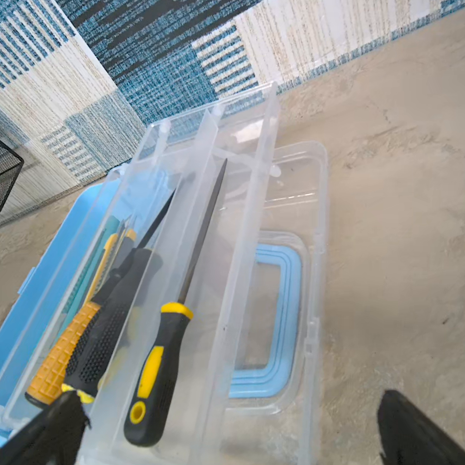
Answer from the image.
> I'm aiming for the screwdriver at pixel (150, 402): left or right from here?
left
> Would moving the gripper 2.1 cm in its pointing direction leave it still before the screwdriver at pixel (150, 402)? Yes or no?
yes
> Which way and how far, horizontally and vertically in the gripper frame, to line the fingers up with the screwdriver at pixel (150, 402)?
left by 3.4 cm, down by 3.7 cm
